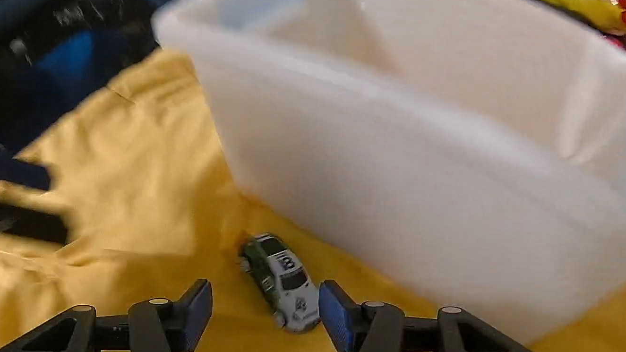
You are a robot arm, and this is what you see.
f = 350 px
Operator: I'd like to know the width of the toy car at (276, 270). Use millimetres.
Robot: 27mm
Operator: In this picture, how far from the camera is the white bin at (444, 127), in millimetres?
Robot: 96mm
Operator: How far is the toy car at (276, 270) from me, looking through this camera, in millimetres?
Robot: 192mm
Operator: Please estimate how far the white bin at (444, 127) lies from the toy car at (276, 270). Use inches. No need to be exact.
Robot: 5in
